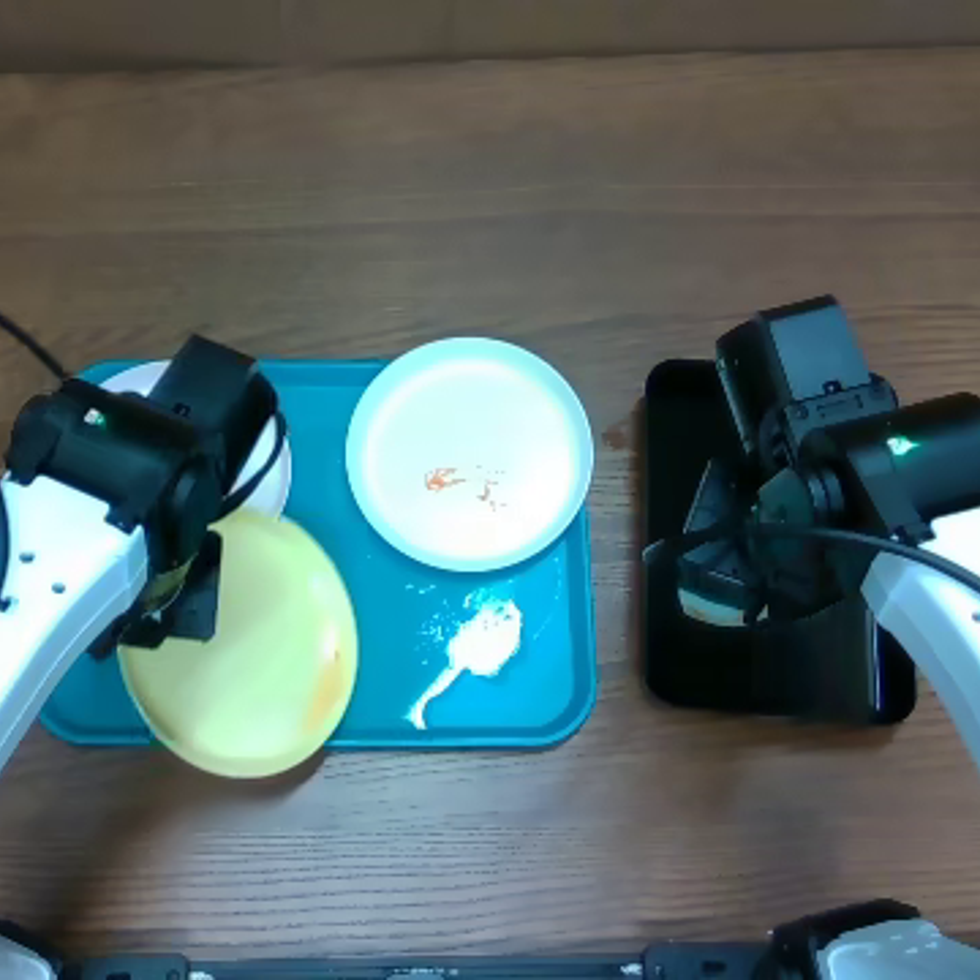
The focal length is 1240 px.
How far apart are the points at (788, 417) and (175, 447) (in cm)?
27.9
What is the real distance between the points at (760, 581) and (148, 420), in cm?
35.4
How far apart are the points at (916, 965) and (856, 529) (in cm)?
24.1
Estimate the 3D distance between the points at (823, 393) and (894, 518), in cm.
10.1
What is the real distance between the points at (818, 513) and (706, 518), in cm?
17.7
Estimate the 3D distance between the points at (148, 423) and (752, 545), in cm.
33.2
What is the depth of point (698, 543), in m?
0.69
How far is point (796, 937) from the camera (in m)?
0.69
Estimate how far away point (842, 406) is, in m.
0.57
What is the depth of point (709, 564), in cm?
68.3
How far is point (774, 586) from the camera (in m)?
0.67
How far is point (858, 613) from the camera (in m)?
0.67
